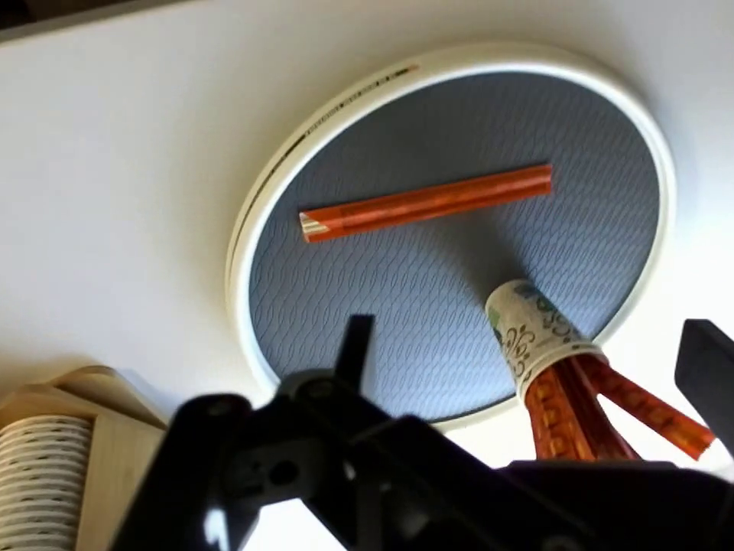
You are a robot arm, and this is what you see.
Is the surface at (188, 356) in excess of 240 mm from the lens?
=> yes
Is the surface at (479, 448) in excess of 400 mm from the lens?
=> yes
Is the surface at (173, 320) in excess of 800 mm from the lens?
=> no
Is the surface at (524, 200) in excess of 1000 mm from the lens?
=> no
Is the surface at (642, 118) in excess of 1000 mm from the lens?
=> no
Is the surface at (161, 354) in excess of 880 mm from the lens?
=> no
